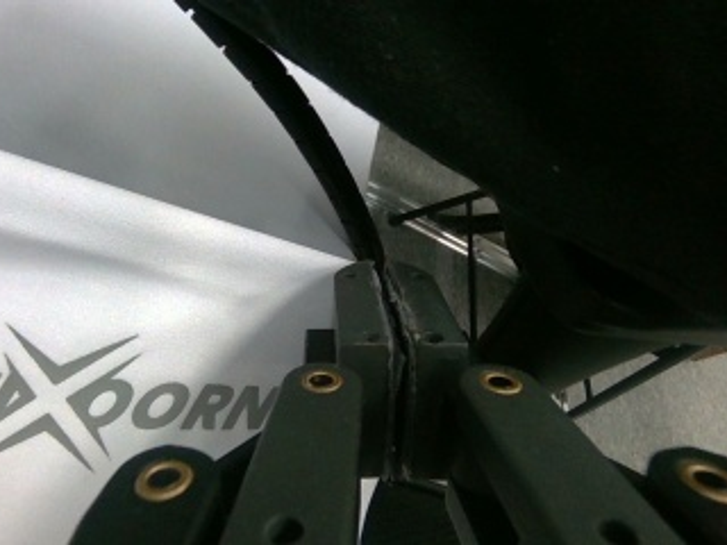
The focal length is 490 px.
Please tell me whether the surface at <473, 294> or the surface at <664, 319> is farther from the camera.
a: the surface at <664, 319>
b: the surface at <473, 294>
Answer: b
Please tell me whether the surface at <101, 334> or the surface at <198, 126> is farther from the camera.
a: the surface at <198, 126>
b: the surface at <101, 334>
Answer: a
Please tell me whether the surface at <541, 498> or the surface at <216, 319> is farther from the camera.
a: the surface at <541, 498>
b: the surface at <216, 319>
Answer: b
Less than 70 millimeters from the camera: is that where the surface at <171, 146> is?
a: Yes
b: No
Answer: b
What distance is there between the surface at <101, 334> and the surface at <198, 126>?
a: 87 millimeters
b: 48 millimeters
Answer: a
